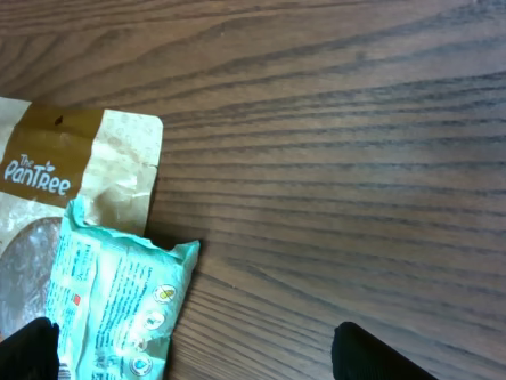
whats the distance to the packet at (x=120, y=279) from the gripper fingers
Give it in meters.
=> 0.102
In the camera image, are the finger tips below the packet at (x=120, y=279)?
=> yes
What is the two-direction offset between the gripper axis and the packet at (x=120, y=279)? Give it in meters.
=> 0.044 to the left, 0.041 down
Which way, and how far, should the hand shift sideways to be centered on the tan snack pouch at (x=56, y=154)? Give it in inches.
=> 3.7 to the left
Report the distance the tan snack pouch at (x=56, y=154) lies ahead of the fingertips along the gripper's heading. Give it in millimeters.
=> 149
